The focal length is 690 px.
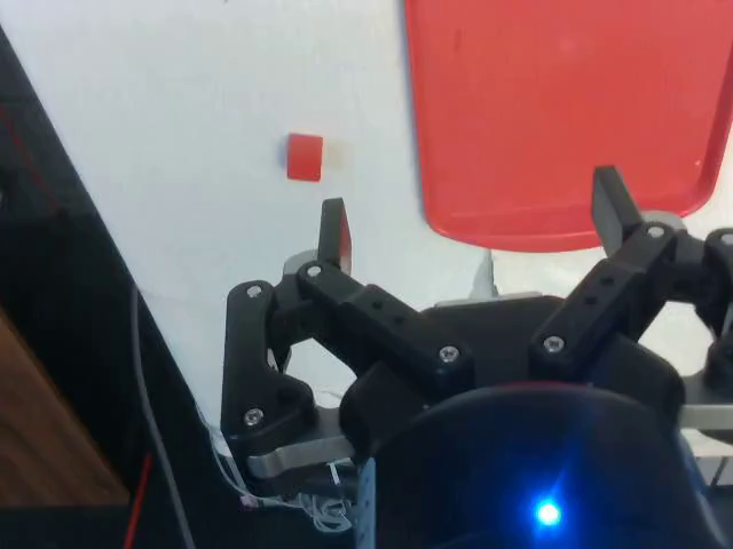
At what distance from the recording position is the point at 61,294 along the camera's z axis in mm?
1728

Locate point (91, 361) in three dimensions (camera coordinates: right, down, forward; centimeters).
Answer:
(-70.4, 19.0, 177.8)

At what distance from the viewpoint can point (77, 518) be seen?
124.0cm

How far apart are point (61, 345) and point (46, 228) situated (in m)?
0.297

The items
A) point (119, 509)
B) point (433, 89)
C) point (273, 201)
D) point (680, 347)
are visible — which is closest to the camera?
point (433, 89)

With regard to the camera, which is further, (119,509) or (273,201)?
(119,509)

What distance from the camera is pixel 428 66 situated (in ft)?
1.831

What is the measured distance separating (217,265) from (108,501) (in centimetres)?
64.3

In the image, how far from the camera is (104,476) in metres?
1.104

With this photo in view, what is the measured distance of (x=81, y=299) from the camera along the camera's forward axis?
1.733 metres

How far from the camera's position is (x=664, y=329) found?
2.590 feet

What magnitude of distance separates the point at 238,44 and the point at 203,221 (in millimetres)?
192

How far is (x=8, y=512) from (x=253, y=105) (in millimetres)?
1000

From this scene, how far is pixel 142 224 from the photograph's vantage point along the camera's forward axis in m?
0.687

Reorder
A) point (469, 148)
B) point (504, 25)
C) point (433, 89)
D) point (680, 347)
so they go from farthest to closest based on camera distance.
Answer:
point (680, 347) → point (469, 148) → point (433, 89) → point (504, 25)

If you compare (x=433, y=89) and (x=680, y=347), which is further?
(x=680, y=347)

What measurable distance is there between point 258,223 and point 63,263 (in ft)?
3.959

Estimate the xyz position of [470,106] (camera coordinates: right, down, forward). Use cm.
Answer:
(8.5, -15.1, 58.3)

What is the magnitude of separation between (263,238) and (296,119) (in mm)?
143

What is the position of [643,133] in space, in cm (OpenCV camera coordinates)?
(23.4, -13.2, 60.0)

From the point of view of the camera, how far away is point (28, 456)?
106.3 cm

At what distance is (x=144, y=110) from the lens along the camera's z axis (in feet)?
1.953

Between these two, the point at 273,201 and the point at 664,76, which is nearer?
the point at 664,76
